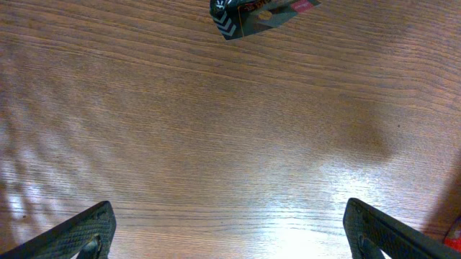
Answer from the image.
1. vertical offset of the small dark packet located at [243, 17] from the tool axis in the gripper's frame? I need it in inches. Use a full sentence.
For the arm to point straight at the small dark packet located at [243, 17], its up/down shift in gripper coordinates is 2.8 in up.
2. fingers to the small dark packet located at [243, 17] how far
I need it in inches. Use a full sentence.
Measured at the fingertips, my distance to the small dark packet located at [243, 17] is 5.5 in.
